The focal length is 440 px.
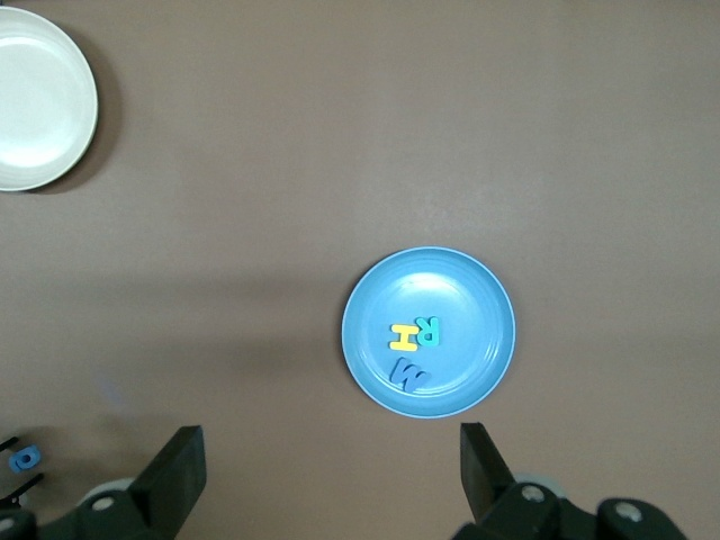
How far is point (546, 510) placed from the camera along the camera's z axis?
9.8 cm

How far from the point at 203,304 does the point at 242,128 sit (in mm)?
211

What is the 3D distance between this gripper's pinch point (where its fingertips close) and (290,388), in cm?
37.4

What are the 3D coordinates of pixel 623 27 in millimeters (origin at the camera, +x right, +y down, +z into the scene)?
(304, -284, 501)

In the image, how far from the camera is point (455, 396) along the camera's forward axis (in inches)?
20.09

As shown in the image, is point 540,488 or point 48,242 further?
point 48,242

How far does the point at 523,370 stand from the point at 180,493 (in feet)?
1.539

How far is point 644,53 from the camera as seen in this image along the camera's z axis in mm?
503

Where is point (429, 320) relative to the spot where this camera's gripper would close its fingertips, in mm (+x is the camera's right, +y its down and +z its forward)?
(89, -3, 346)

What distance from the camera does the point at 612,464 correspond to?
531 millimetres

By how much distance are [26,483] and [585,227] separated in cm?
73.9

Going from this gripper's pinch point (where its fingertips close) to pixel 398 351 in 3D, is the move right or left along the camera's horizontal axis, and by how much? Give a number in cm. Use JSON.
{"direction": "right", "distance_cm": 5.4}

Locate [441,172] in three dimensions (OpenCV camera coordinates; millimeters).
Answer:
(93, -116, 509)

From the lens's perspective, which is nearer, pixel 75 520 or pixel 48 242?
pixel 75 520

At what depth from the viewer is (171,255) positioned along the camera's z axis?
512 millimetres

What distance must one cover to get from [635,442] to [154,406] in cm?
58.7

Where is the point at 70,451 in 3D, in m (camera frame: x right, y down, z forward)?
(-0.355, 0.219, 0.524)

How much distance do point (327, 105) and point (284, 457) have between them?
423mm

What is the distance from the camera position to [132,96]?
500 millimetres

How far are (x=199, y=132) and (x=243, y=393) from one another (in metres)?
0.312

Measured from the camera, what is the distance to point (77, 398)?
1.705 ft

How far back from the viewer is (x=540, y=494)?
0.103 m

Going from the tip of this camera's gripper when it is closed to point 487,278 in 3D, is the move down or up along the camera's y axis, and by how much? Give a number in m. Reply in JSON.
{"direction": "up", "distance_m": 0.052}

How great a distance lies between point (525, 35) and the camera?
50.1cm
